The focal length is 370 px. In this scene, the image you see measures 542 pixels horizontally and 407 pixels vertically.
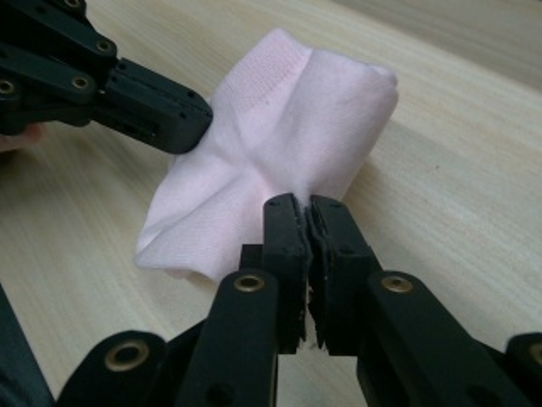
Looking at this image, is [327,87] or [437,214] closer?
[327,87]

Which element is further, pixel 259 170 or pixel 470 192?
pixel 470 192

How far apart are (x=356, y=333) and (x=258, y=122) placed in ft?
0.23

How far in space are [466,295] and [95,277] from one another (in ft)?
0.47

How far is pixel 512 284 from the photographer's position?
0.12 meters

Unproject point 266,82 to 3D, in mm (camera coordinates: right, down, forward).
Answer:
(-1, -39, 118)

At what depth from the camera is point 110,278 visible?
0.16 metres

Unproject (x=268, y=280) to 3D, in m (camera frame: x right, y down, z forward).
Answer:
(0.000, 0.014, 0.066)

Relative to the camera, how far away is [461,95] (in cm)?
15.0

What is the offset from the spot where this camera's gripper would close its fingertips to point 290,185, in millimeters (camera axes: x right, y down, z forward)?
(-4, -11, -15)

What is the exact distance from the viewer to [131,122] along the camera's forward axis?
14.0 centimetres

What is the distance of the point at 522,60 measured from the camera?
0.489 ft

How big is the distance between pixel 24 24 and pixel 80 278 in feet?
0.34

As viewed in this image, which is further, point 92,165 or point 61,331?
point 92,165

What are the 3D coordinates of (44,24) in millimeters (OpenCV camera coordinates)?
(-81, -64, 131)

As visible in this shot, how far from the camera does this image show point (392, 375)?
0.06 m

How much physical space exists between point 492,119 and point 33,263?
0.21m

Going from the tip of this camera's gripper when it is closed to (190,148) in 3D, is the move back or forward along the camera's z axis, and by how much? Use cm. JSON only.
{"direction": "forward", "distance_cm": 4.0}

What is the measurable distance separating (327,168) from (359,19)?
124mm

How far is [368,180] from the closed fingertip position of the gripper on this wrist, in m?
0.05

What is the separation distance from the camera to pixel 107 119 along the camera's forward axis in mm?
138

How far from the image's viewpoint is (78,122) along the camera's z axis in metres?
0.14

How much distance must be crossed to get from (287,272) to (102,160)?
15.0 centimetres

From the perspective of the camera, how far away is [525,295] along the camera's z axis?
11.4 cm

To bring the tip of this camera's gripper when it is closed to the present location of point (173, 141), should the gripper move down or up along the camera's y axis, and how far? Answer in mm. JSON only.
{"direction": "up", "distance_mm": 31}

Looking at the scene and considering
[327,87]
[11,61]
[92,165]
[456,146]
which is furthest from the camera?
[92,165]

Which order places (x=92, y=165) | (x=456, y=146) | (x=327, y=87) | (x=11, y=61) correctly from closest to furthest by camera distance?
(x=327, y=87) → (x=11, y=61) → (x=456, y=146) → (x=92, y=165)
